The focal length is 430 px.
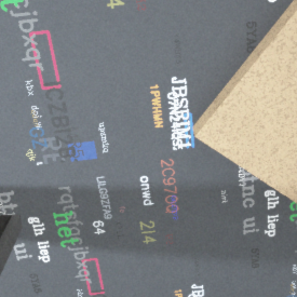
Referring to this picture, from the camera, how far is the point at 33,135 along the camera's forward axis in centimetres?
42.0

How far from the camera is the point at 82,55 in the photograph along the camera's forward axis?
0.387 m

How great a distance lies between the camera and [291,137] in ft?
1.310

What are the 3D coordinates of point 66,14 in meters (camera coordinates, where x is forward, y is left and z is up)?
(0.371, 0.071, 0.116)

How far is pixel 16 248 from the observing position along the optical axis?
47.8 centimetres

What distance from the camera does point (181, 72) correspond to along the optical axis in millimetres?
395

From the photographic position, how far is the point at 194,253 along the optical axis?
486 millimetres

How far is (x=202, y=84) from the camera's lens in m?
0.400

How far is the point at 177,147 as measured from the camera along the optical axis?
42.8 centimetres

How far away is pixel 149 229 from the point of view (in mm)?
471

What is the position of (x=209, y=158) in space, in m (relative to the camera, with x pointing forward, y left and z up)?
(0.434, -0.062, -0.010)
